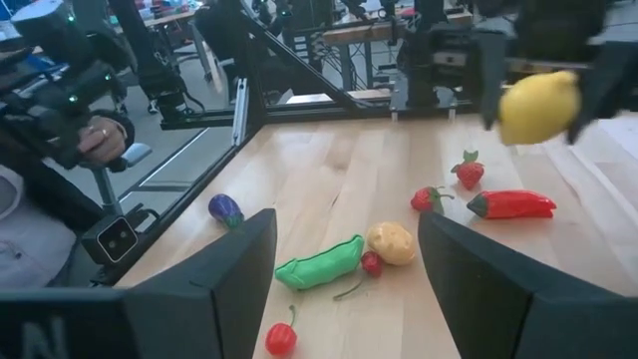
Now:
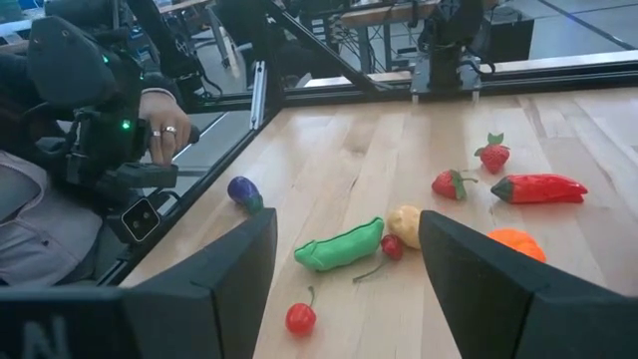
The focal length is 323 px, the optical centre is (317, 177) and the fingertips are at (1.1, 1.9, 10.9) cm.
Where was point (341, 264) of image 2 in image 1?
[322, 282]
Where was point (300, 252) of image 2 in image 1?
[281, 271]
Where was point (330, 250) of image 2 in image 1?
[311, 268]
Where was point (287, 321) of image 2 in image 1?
[267, 342]
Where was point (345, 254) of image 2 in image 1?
[326, 272]
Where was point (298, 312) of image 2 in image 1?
[279, 332]
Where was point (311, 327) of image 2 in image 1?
[292, 347]
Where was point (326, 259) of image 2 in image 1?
[307, 278]
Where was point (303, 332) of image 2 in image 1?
[284, 352]
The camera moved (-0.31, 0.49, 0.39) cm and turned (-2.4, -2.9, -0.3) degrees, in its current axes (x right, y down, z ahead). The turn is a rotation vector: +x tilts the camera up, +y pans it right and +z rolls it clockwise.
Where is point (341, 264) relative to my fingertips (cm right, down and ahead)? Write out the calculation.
In image 1: (322, 282)
Lens distortion: small
Without the rotation = (322, 282) rotated by (2.4, 2.9, 0.3) degrees = (338, 267)
Parallax in x = 338 - 341 = -3 px, too small to triangulate
Depth by eye ~ 31.6 cm
Right of the camera = (x - centre x) * depth / focal length = (341 - 317) * 31.6 / 323 = 2.3 cm
Down from the camera = (y - centre y) * depth / focal length = (264 - 177) * 31.6 / 323 = 8.5 cm
From the fingertips = (right, down, depth) - fingertips = (2.3, 8.5, 31.6) - (1.1, 1.9, 10.9) = (1.2, 6.6, 20.7) cm
Would closing now pinch that exact spot? no
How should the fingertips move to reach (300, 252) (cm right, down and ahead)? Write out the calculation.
In image 1: (281, 271)
Lens distortion: small
Without the rotation = (281, 271) rotated by (2.4, 2.9, 0.3) degrees = (297, 256)
Parallax in y = 256 - 252 = 4 px, too small to triangulate
Depth by eye ~ 31.7 cm
Right of the camera = (x - centre x) * depth / focal length = (300 - 317) * 31.7 / 323 = -1.7 cm
Down from the camera = (y - centre y) * depth / focal length = (252 - 177) * 31.7 / 323 = 7.4 cm
From the fingertips = (right, down, depth) - fingertips = (-1.7, 7.4, 31.7) - (1.1, 1.9, 10.9) = (-2.8, 5.5, 20.8) cm
Would closing now pinch that exact spot? no
